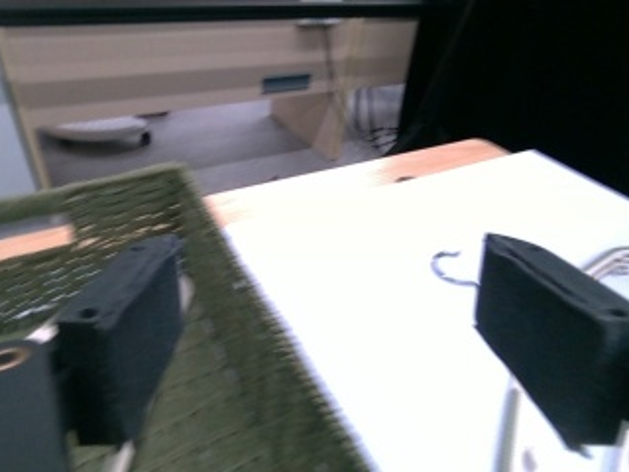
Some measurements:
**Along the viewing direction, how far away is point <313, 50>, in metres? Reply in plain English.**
Point <313, 50> appears at a camera distance of 1.563 metres.

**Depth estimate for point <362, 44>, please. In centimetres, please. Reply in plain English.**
Point <362, 44> has a depth from the camera of 165.0 centimetres.

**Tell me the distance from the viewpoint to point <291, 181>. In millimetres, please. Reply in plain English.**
Along the camera's viewing axis, point <291, 181> is 608 millimetres out.

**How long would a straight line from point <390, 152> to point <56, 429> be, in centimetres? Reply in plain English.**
Going straight from point <390, 152> to point <56, 429> covers 171.0 centimetres.

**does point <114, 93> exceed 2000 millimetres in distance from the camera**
No

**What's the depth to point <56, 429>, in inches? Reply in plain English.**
From the lens, point <56, 429> is about 1.9 inches away.

